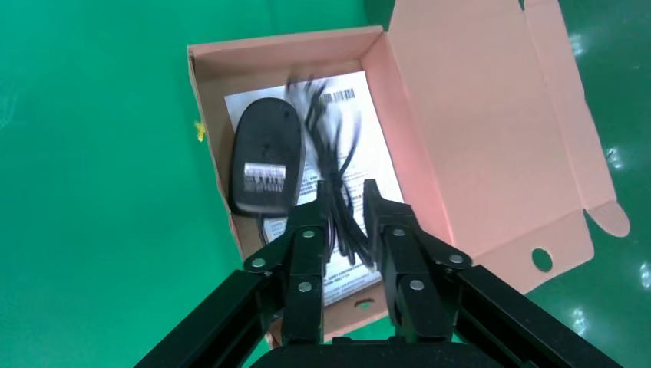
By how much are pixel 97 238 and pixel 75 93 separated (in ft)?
0.383

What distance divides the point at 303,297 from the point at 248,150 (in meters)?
0.210

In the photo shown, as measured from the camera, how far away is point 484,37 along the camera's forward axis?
333mm

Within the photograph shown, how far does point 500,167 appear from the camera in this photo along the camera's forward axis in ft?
1.053

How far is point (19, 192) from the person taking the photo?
243 millimetres

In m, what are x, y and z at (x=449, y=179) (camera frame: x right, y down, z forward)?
(0.109, -0.007, 0.299)

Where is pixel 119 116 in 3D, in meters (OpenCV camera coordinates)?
(-0.171, -0.059, 0.273)

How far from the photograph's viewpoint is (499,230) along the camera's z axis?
0.313 m

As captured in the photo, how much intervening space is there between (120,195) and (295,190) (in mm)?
139

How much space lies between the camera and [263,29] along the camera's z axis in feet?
1.072

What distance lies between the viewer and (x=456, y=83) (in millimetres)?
313

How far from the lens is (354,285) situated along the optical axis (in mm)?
314

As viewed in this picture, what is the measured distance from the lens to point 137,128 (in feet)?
0.908

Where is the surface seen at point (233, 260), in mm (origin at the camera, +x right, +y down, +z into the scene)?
(-81, 63, 289)

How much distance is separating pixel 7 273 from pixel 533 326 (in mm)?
317

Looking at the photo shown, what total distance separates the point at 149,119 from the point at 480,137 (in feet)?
0.977

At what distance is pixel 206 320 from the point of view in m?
0.078

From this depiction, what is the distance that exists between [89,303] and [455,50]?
377 millimetres
